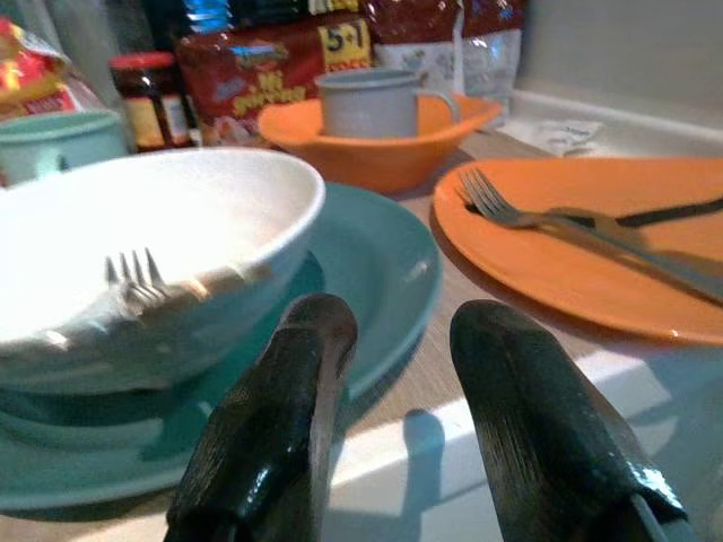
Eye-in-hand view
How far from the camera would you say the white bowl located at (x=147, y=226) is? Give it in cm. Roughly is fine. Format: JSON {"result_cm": 23}
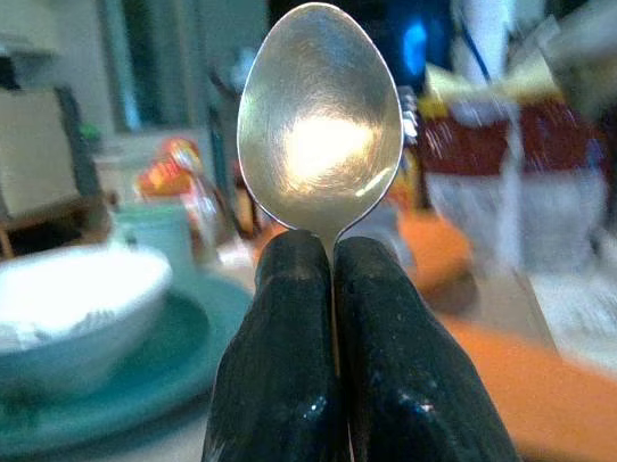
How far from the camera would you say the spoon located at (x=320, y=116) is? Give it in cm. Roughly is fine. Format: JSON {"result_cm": 12}
